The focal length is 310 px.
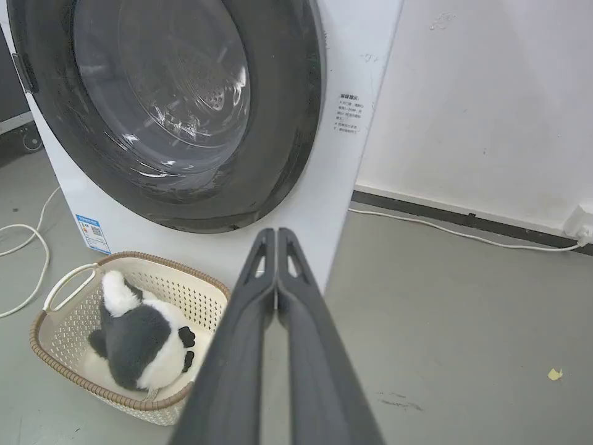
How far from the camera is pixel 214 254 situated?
23.92 inches

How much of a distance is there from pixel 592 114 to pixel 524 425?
2.390 ft

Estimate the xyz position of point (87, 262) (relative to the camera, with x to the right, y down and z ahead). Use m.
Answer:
(-0.536, 0.103, 0.732)

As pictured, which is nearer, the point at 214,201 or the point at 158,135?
the point at 214,201

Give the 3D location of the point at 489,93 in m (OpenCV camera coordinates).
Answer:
(0.484, -0.326, 0.789)

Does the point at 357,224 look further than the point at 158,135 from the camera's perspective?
Yes

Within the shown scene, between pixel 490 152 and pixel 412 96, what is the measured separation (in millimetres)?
271

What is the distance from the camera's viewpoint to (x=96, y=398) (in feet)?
1.644

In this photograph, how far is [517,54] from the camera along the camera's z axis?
2.386ft

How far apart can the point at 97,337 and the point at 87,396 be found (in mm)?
103

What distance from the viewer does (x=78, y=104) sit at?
46.3 centimetres

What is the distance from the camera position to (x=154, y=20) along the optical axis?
0.402 m

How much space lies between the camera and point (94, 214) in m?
0.640

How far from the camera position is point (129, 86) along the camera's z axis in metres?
0.482

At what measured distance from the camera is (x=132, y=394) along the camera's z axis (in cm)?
47.7

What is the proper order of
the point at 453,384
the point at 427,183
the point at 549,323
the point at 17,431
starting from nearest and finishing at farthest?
the point at 17,431, the point at 453,384, the point at 549,323, the point at 427,183

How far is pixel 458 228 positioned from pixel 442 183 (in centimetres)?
16.3

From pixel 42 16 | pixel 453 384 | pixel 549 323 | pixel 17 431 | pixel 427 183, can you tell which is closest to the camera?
pixel 42 16

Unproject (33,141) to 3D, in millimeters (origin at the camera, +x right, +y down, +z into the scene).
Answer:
(-1081, -336, 1134)

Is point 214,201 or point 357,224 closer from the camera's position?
point 214,201

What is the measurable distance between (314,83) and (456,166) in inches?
29.18

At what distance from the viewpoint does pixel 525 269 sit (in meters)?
0.898

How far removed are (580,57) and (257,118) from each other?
799 millimetres
